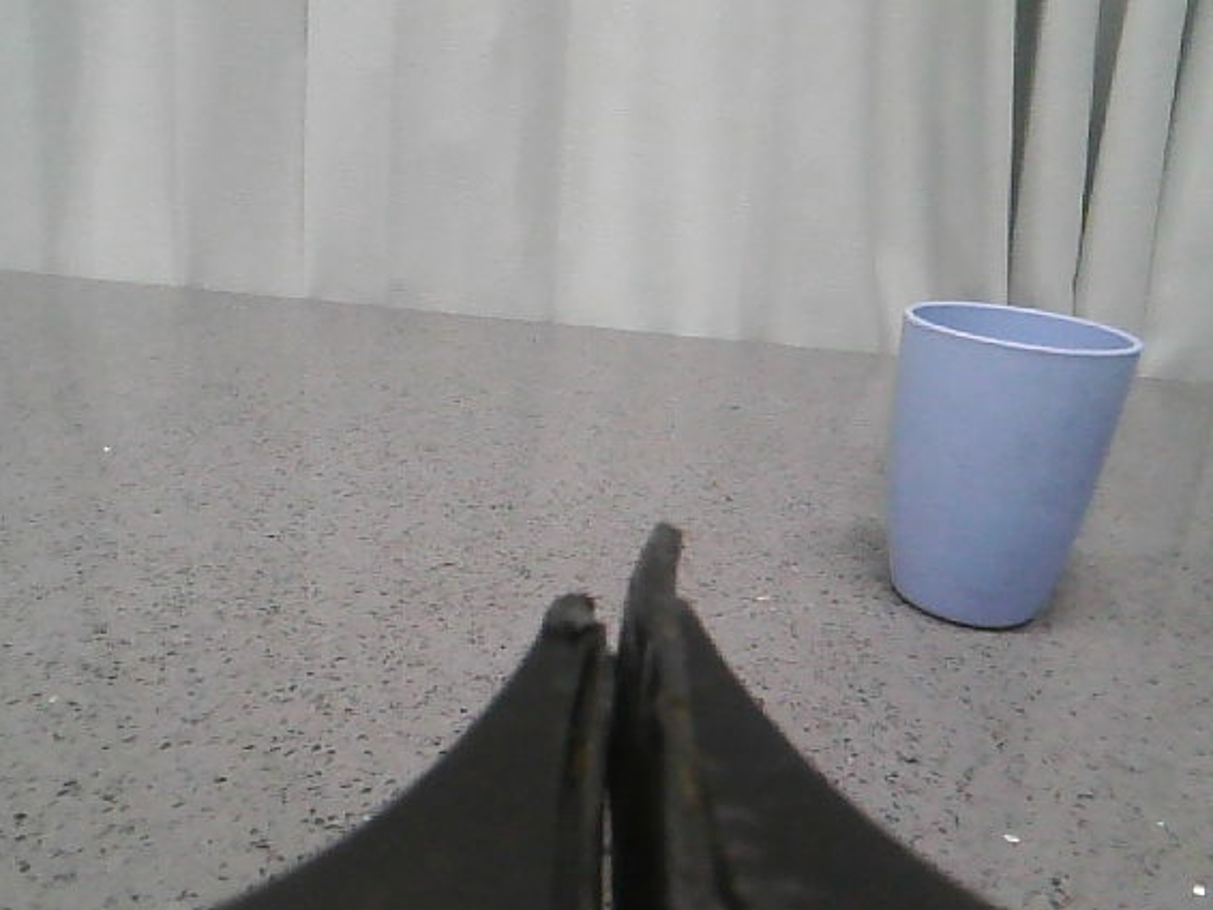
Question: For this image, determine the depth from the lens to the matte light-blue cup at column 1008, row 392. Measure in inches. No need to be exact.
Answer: The depth is 13 in.

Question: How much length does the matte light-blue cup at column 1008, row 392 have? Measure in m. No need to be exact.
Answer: close to 0.12 m

